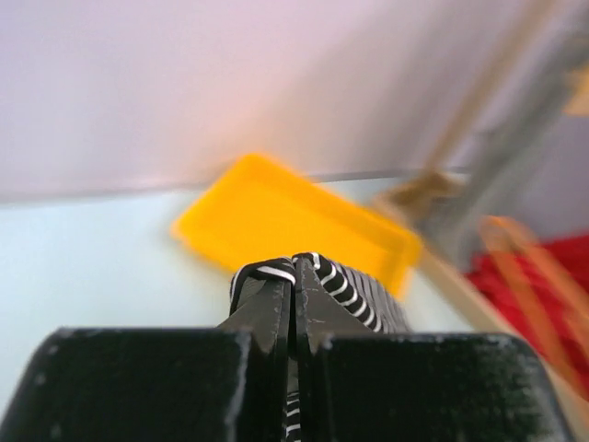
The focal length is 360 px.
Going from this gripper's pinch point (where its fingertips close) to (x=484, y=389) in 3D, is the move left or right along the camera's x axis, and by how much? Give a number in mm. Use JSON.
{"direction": "right", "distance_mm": 18}

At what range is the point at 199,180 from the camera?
29.29 inches

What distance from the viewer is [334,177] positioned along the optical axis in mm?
857

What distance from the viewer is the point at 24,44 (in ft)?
1.539

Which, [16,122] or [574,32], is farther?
[16,122]

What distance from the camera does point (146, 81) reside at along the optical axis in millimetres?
556

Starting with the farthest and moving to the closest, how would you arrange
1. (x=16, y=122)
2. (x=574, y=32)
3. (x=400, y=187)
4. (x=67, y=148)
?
(x=400, y=187) → (x=67, y=148) → (x=16, y=122) → (x=574, y=32)

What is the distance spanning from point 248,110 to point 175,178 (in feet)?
0.675

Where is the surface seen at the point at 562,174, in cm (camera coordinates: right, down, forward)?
(59.6, -11.1, 80.0)

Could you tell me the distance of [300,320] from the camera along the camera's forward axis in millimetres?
83

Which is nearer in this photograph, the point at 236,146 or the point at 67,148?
the point at 67,148

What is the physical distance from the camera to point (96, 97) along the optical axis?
0.549 m

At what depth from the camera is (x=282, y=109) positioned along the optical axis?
67.7cm

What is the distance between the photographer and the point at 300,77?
63.7 centimetres

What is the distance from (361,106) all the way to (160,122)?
390 mm

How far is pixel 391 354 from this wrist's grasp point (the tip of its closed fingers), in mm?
117

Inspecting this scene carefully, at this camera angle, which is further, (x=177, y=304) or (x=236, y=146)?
(x=236, y=146)

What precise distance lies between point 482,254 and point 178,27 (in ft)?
2.180

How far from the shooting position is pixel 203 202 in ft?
2.058

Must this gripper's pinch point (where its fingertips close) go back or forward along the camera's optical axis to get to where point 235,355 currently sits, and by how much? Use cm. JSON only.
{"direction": "back", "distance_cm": 11.2}

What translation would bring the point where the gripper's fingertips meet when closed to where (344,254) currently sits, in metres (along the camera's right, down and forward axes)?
(0.092, 0.041, 0.539)

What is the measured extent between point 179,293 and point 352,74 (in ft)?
1.614

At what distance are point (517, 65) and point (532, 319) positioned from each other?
550mm

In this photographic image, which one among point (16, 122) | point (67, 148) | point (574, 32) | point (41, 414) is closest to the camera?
point (41, 414)

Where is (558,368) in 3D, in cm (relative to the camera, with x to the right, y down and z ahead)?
(43.8, 24.3, 59.8)

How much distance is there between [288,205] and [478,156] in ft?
1.163

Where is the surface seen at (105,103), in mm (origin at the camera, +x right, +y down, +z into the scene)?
(-303, -189, 561)
